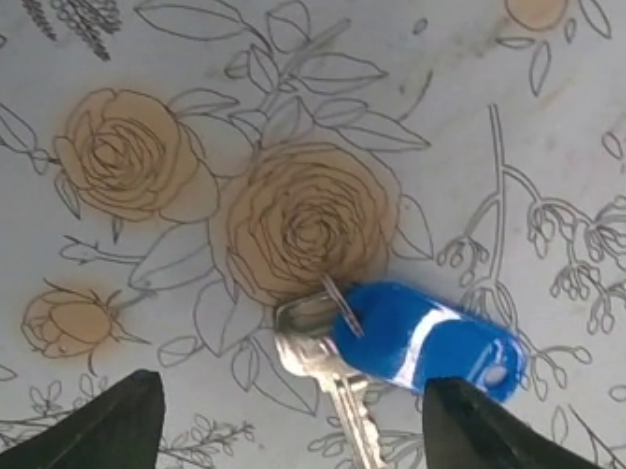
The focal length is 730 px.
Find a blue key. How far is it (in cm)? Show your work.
Location: (421, 339)
Opposite edges: (411, 389), (447, 305)
Span in the image = √((447 − 411)² + (389 − 305)²) = 91 px
Actual span ≈ 2.0 cm
Distance from the camera = focal length × actual span / span in the image = 730 × 2.0 / 91 = 16.0 cm
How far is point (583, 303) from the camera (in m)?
0.169
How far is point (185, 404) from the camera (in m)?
0.169
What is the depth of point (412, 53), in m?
0.145
